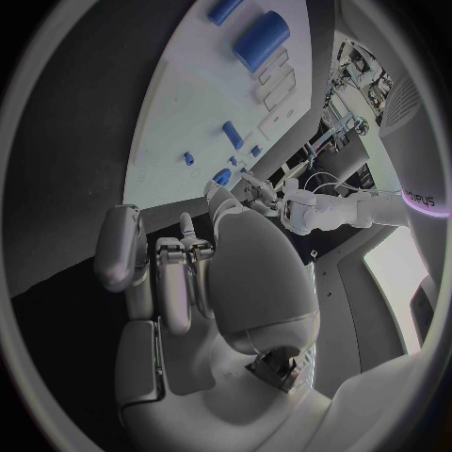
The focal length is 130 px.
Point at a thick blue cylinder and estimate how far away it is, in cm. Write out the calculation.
Position in the image: (235, 140)
Edge pixels: (226, 123), (240, 147)
Size in pixels = √((240 - 226)² + (147 - 123)²) = 28 px
Physical size ≈ 3.9 cm
Depth = focal length · physical size / size in pixels = 130 · 3.9 / 28 = 18.1 cm
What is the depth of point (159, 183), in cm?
20.8
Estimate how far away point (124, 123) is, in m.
0.097
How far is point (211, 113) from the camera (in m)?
0.142
